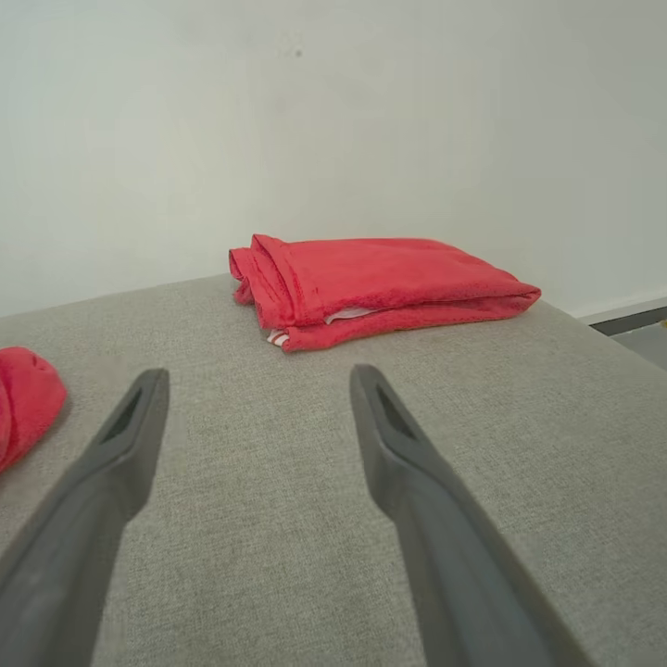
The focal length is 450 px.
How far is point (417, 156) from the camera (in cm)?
63.3
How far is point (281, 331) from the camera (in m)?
0.329
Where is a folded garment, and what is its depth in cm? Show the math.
Location: (378, 283)
Opposite edges: (235, 292), (536, 300)
Apparent size = sqrt((536 - 235)^2 + (300 - 292)^2) = 301 px
Actual size ≈ 23.7 cm
Depth = focal length * actual size / apparent size = 450 * 23.7 / 301 = 35.4 cm
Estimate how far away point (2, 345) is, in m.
0.369
